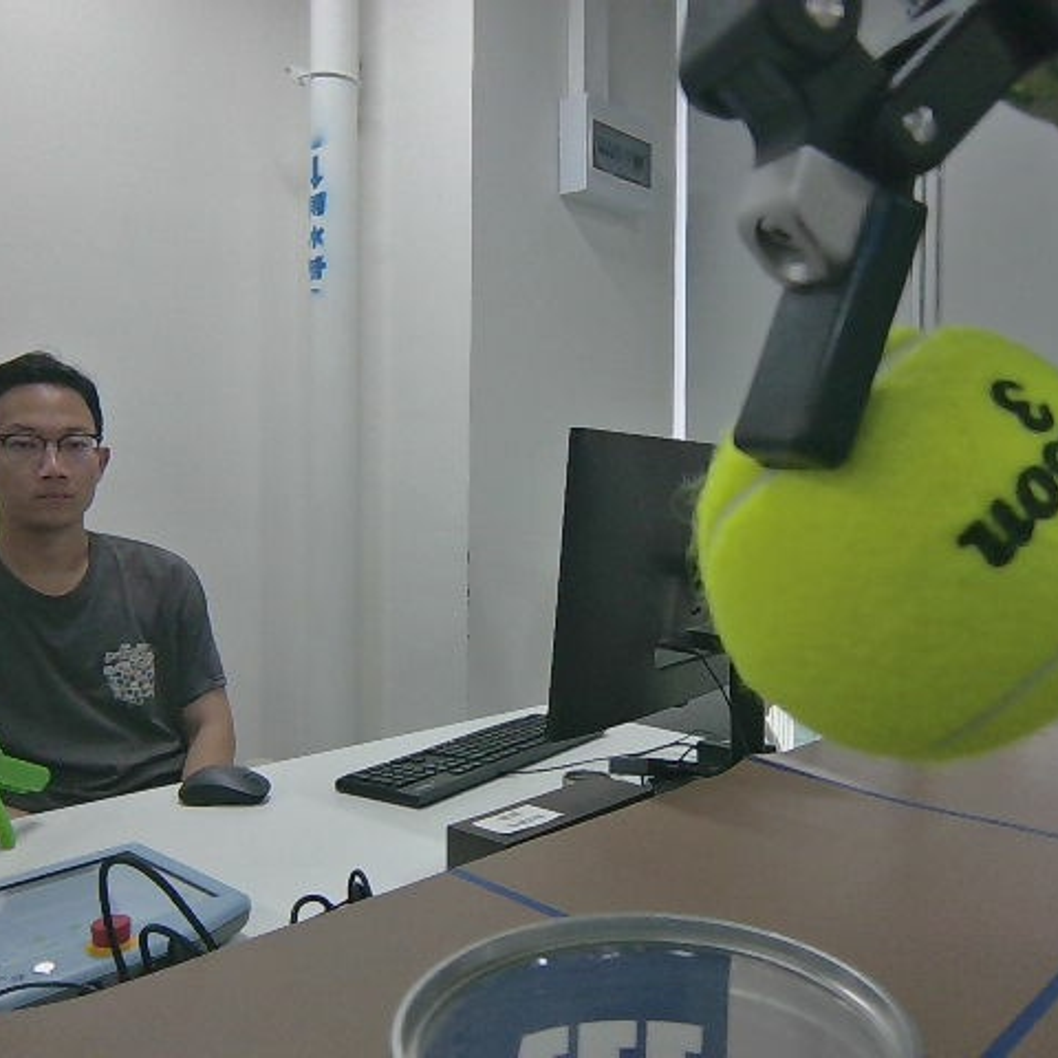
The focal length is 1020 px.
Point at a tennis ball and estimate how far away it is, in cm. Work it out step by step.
Position in the image: (926, 596)
Endpoints: (856, 442), (1038, 726)
Size in the image = √((1038 - 856)² + (726 - 442)²) = 337 px
True size ≈ 4.9 cm
Depth = focal length × true size / size in the image = 1020 × 4.9 / 337 = 14.8 cm
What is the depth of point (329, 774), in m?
1.36
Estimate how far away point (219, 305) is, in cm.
254.1
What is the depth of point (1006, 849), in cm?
82.4
